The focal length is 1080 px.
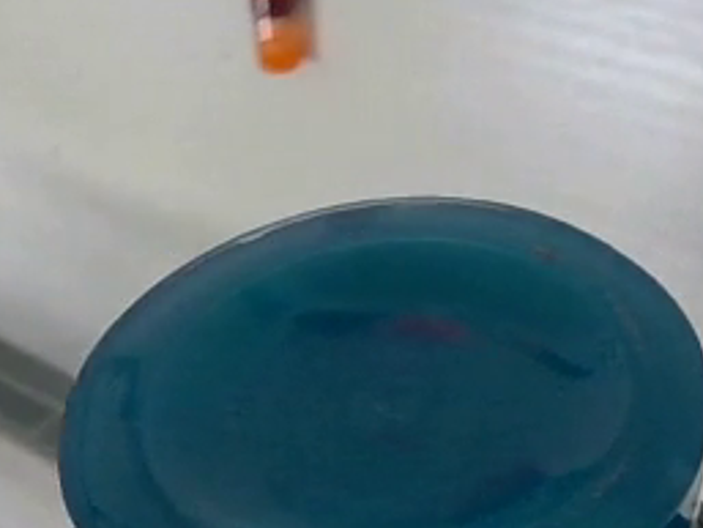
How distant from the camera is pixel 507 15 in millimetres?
200

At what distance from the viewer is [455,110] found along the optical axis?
0.22 metres

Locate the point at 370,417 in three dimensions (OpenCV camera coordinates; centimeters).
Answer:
(0.2, 1.5, 10.5)

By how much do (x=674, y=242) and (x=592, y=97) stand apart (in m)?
0.03

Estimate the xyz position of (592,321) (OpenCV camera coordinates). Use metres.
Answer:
(0.025, 0.006, 0.111)

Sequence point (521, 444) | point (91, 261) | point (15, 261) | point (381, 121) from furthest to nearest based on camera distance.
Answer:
point (15, 261), point (91, 261), point (381, 121), point (521, 444)

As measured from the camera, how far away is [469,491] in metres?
0.10

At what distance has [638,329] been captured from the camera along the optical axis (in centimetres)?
11.0

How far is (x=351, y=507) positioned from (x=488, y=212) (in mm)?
46

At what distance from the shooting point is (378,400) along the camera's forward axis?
10.6 cm

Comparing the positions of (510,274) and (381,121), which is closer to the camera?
(510,274)

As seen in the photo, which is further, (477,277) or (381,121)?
(381,121)

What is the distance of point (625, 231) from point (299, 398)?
0.12 m

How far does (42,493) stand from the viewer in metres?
0.51

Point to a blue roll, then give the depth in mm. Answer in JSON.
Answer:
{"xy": [384, 469], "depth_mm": 100}

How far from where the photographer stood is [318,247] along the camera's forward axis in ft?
0.41

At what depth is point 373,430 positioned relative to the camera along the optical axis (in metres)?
0.10
